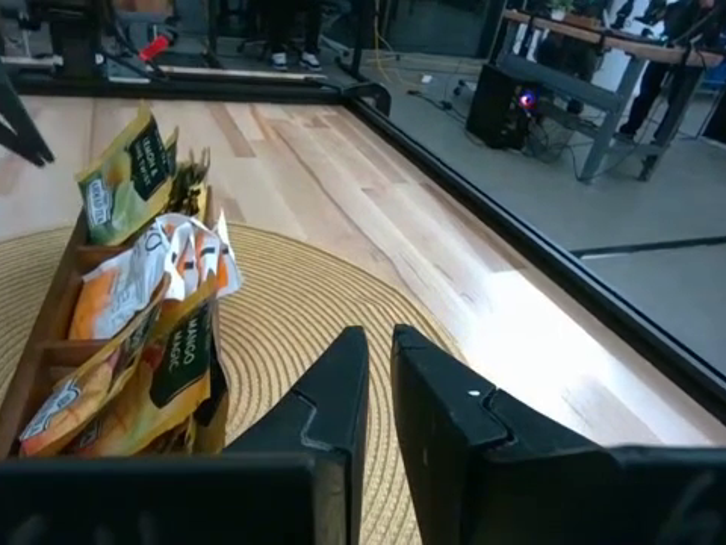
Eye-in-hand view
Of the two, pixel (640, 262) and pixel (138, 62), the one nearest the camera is pixel (138, 62).
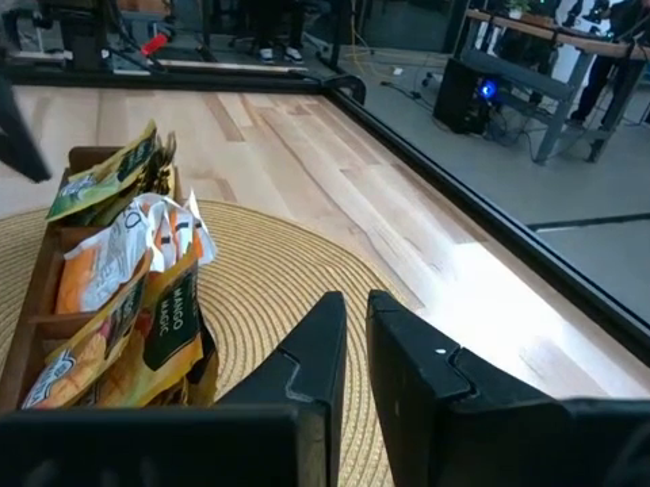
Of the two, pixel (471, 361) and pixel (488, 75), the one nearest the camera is pixel (471, 361).
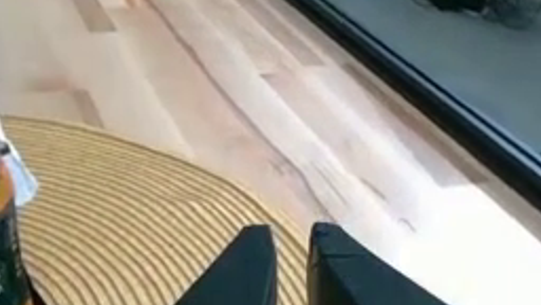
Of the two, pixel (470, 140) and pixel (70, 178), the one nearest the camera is pixel (70, 178).
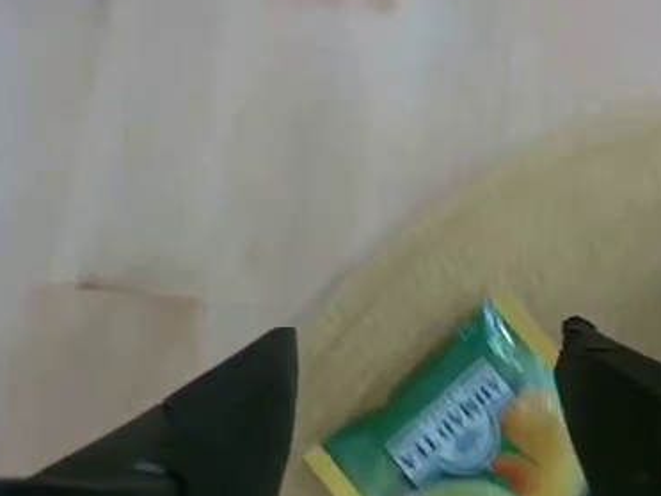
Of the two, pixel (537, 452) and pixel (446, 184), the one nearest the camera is pixel (537, 452).
